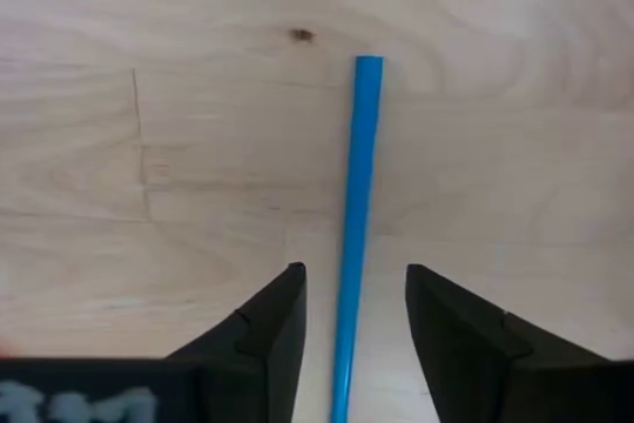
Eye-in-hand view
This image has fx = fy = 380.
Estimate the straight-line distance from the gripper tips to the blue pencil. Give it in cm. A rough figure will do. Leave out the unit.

6

